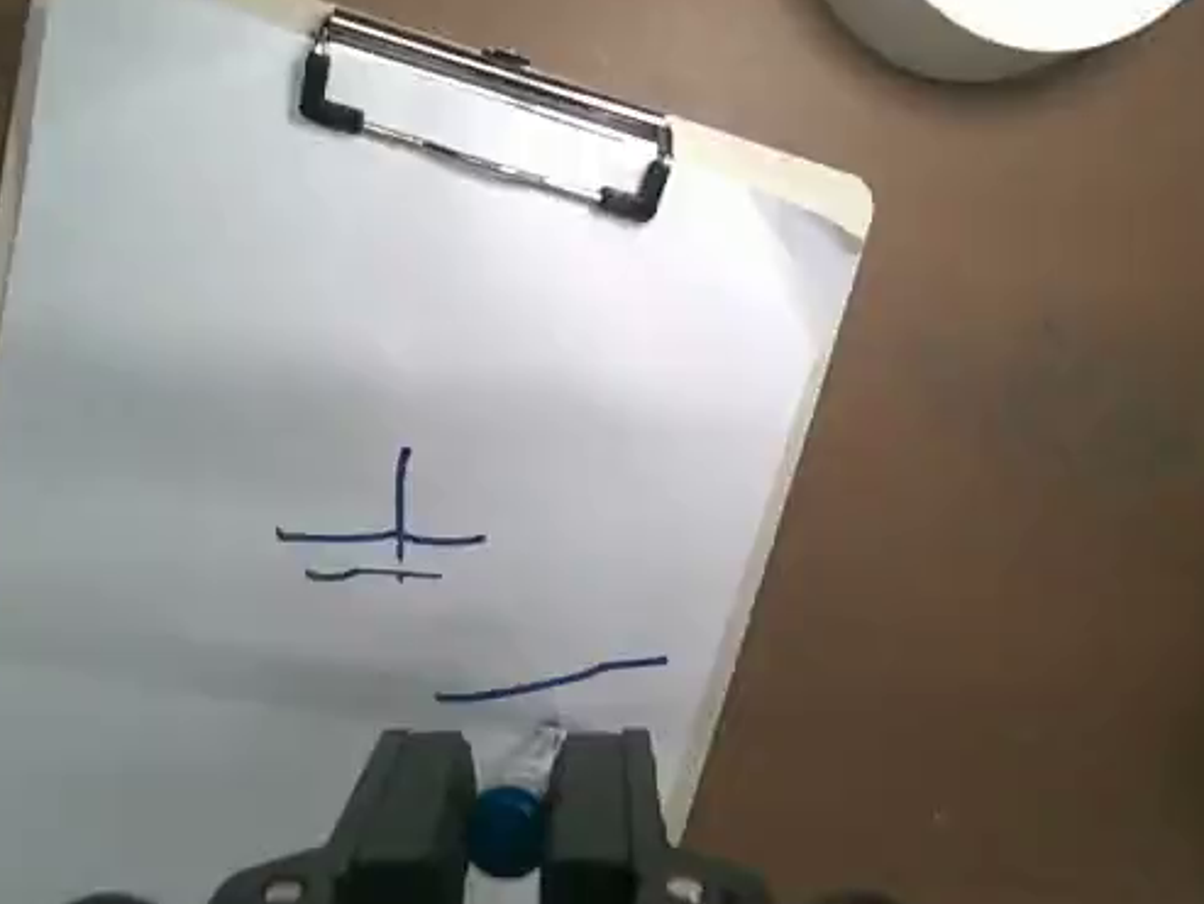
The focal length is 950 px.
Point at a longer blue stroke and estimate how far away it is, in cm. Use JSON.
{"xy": [553, 682], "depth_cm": 28.3}
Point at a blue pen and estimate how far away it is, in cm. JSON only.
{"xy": [506, 831], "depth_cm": 13.2}
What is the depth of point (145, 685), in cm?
26.1
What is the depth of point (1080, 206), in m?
0.282
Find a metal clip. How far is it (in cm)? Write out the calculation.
Pixel: (484, 116)
Edges: (305, 57), (669, 168)
Apparent span = √((669 - 305)² + (168 - 57)²) = 381 px
Physical span ≈ 9.5 cm
Depth = focal length · physical span / apparent span = 950 · 9.5 / 381 = 23.7 cm
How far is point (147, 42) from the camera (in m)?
0.226
